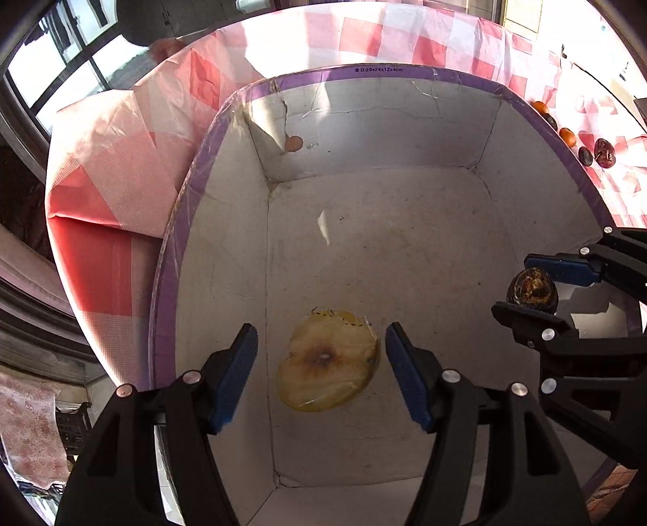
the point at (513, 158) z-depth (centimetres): 17
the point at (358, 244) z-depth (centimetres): 22
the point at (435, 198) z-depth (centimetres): 23
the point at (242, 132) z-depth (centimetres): 17
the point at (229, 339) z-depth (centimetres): 14
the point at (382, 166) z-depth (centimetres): 25
